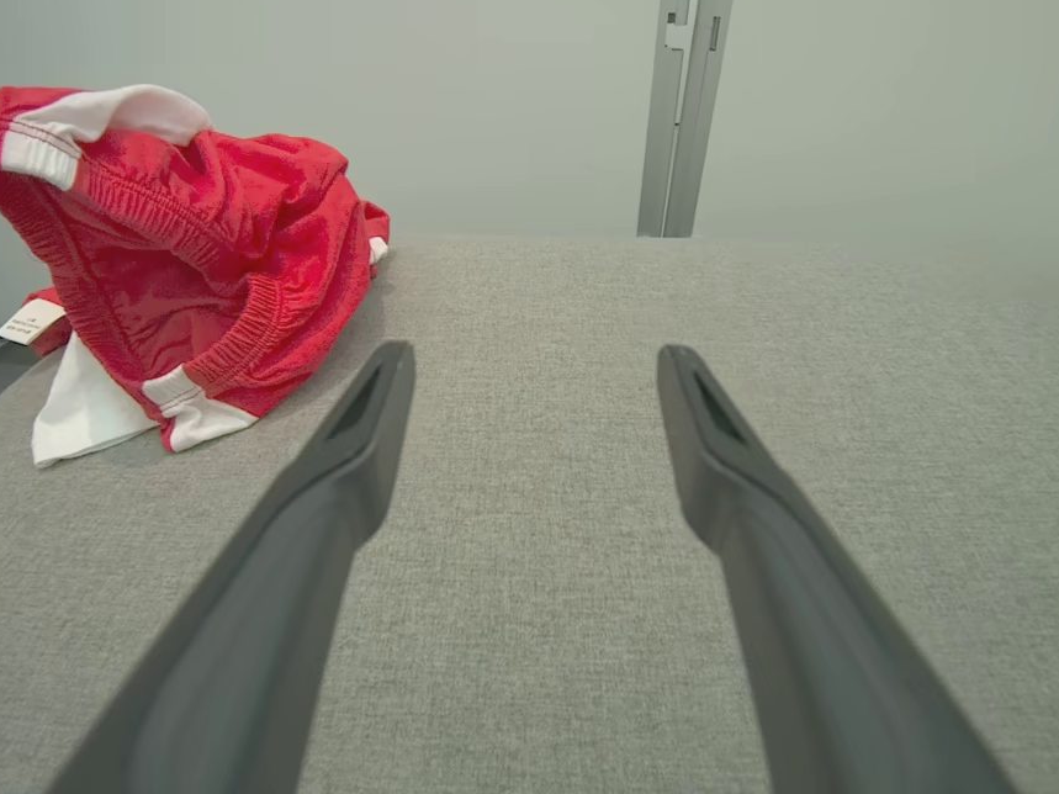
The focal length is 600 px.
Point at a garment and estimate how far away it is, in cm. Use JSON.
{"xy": [205, 234], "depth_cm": 25.1}
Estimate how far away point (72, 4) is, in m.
0.675
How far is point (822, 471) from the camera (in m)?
0.248
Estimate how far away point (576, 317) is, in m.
0.350
